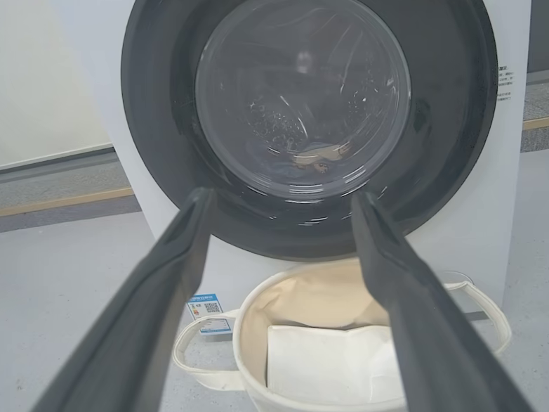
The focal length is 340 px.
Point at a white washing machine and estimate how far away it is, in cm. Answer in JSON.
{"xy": [300, 43], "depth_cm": 46.4}
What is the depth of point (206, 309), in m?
0.660
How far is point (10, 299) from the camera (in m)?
0.996
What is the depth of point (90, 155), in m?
1.587
